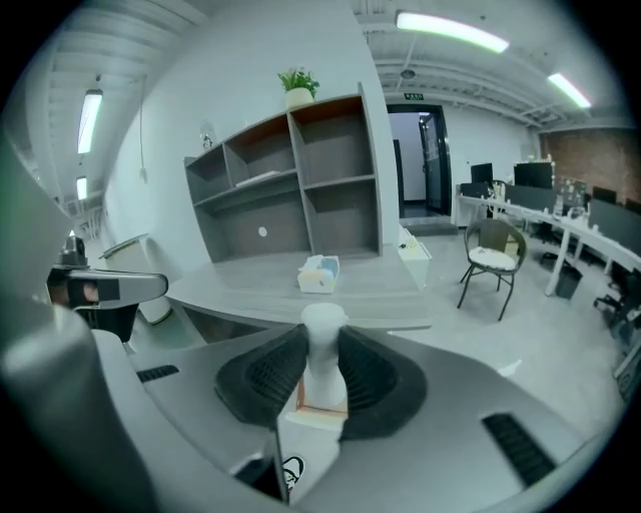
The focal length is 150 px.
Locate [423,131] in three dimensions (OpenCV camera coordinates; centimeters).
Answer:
(225.8, -274.3, 245.8)

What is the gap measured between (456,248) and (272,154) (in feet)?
8.885

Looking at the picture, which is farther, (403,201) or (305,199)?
(403,201)

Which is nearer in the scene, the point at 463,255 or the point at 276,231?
the point at 276,231

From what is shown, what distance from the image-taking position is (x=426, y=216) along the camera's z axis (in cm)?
276.6

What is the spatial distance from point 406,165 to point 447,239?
6.371 feet

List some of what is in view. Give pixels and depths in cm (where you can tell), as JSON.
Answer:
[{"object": "desk", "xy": [260, 296], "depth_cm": 39.5}, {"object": "chair", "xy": [494, 260]}, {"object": "plant", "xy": [298, 88]}, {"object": "tissue box", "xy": [317, 273], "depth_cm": 35.9}]

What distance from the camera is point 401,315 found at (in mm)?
260

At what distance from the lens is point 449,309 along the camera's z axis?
3.310 ft

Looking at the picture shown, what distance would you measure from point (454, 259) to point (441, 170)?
80.65 inches

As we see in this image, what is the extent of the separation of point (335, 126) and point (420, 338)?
1302 millimetres

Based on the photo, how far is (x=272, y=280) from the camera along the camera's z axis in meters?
0.474

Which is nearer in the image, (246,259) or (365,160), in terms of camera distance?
(365,160)

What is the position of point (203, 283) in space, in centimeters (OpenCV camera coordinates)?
(-48.2, 11.9, 51.6)

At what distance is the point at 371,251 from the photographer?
0.563m

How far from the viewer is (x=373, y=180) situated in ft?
1.512

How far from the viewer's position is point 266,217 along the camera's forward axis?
27.18 inches

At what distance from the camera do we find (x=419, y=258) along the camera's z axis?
824mm
